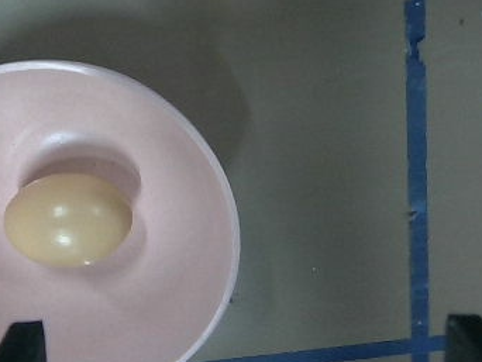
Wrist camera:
What is the forward (approach-axis) distance from the jaw tips to the pink bowl near 124,317?
=> approximately 141 millimetres
Side offset from my fingertips to the pink bowl near 124,317?
=> left 44 millimetres
What distance lies between the egg near 65,219 and the tips of the gripper?
=> approximately 148 millimetres
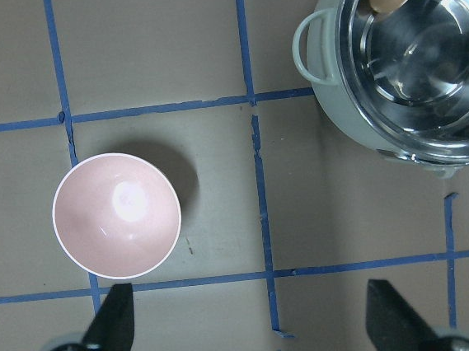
What is the forward (approach-axis) distance from the jaw tips to the pink bowl near 117,218?
=> approximately 338 millimetres
Side offset from my fingertips to the pink bowl near 117,218?
=> left 147 millimetres
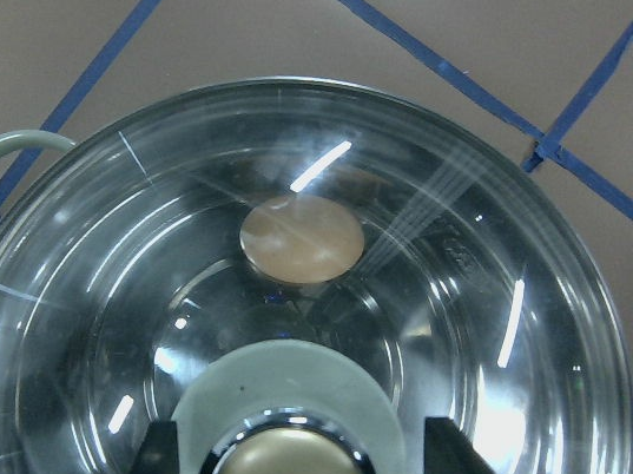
What is the forward (approach-axis) distance from the jaw tips to the tan egg near 301,238?
=> approximately 98 millimetres
Side offset from my fingertips to the tan egg near 301,238?
=> right 8 millimetres
